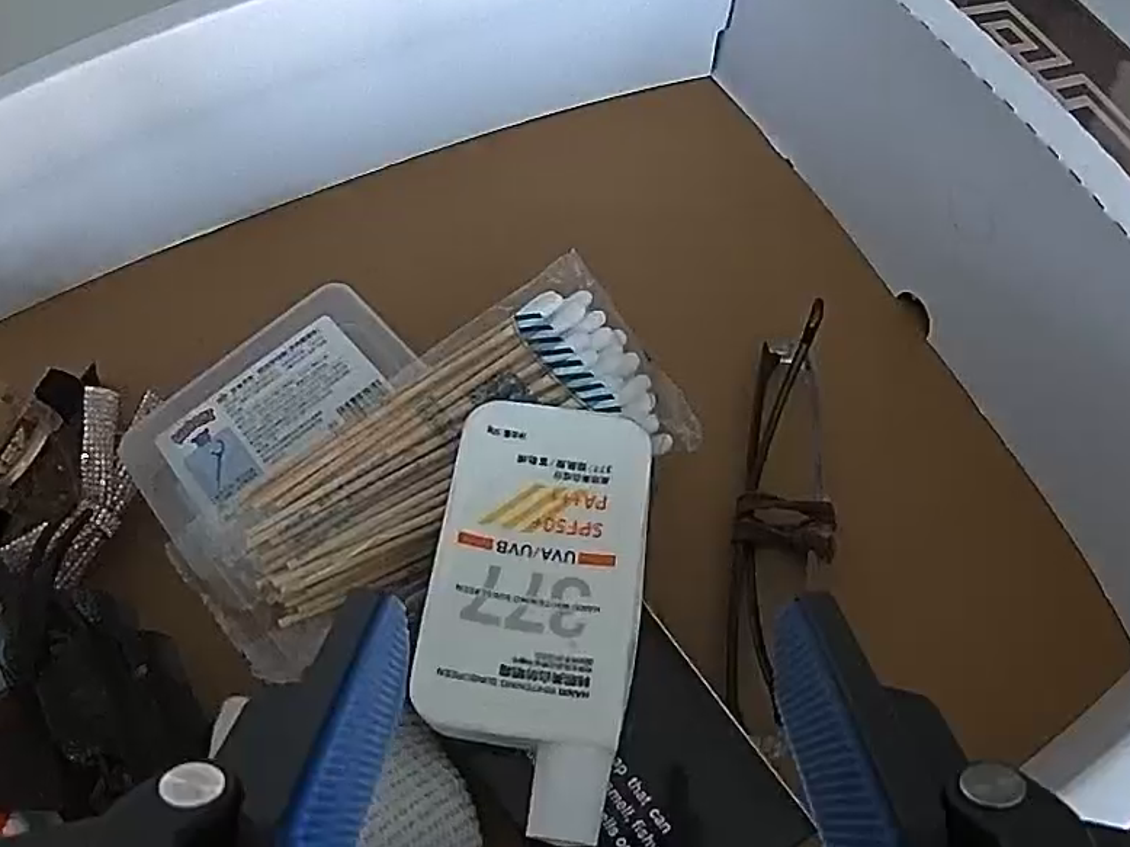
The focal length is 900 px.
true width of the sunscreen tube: 48mm.
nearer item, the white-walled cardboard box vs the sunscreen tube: The sunscreen tube.
